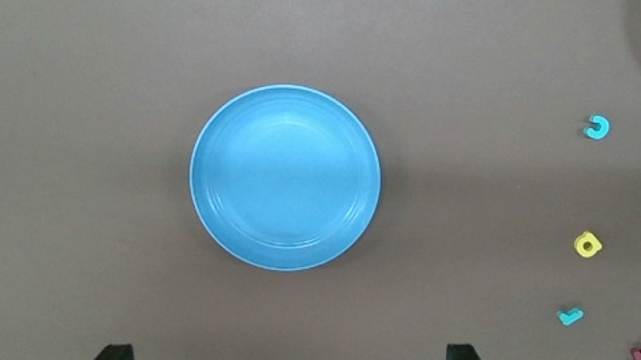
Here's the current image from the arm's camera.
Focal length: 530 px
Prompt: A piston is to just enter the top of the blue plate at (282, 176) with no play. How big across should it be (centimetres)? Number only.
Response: 19

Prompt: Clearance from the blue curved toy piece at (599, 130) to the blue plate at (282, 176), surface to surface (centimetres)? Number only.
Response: 22

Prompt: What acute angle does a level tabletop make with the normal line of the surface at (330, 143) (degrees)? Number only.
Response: 85

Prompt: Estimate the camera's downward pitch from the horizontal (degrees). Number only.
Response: 78

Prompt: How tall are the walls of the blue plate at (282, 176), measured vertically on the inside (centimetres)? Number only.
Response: 2

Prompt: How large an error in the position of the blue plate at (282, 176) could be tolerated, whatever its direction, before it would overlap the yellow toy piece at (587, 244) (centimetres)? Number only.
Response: 23

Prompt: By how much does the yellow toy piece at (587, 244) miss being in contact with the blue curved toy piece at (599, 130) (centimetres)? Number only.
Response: 10

